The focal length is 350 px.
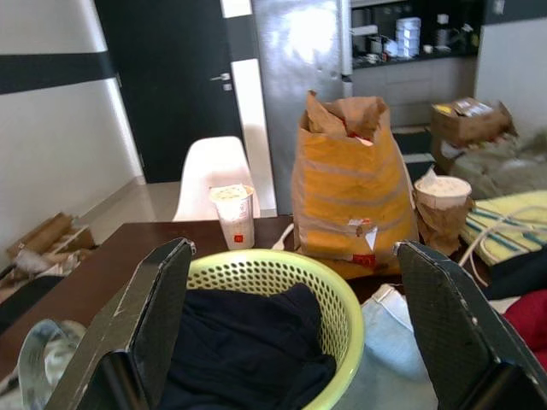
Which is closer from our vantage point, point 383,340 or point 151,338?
point 151,338

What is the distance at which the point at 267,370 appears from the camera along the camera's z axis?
1.268ft

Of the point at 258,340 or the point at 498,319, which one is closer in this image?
the point at 498,319

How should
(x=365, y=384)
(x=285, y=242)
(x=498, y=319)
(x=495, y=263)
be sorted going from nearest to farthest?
(x=498, y=319) → (x=365, y=384) → (x=495, y=263) → (x=285, y=242)

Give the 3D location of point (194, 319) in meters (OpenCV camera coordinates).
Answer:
(-0.103, 0.151, 0.444)

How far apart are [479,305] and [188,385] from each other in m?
0.35

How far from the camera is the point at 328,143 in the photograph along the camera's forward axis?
43.4 centimetres

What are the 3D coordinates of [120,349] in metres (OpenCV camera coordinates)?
(-0.029, 0.028, 0.065)

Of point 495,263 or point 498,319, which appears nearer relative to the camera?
point 498,319

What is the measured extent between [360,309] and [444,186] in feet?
1.02

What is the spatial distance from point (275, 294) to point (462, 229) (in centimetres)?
36.7

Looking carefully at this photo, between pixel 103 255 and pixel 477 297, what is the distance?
0.81 m

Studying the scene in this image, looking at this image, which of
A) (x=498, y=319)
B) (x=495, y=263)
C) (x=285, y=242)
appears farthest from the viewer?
(x=285, y=242)

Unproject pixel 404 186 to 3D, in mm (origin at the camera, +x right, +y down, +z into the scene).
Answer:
(184, -21, 494)

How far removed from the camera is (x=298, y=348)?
1.337 ft

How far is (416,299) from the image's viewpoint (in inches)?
3.79

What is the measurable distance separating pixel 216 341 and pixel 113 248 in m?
0.47

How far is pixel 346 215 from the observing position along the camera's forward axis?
0.47m

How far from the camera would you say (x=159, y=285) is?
0.08 meters

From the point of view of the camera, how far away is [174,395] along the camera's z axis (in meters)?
0.34

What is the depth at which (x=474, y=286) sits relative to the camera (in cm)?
7.9

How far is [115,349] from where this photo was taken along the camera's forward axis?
65 millimetres

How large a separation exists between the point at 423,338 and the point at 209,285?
1.526 ft
